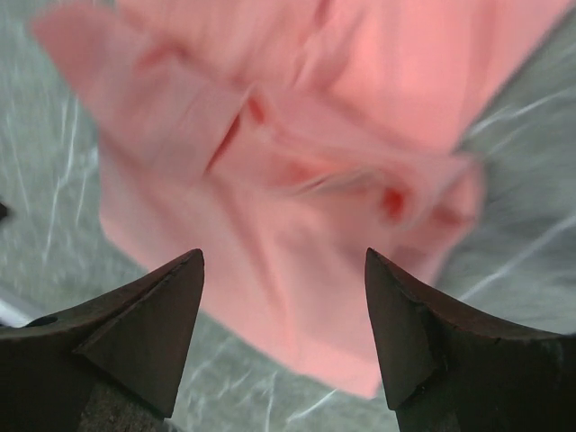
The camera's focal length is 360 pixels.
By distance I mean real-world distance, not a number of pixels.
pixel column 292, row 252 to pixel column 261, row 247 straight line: 2.3 cm
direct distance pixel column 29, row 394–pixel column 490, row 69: 17.7 cm
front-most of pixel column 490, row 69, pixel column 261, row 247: pixel column 490, row 69
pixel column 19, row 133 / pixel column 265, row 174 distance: 27.4 cm
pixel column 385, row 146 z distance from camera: 15.6 cm
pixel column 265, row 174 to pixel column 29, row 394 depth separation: 12.1 cm
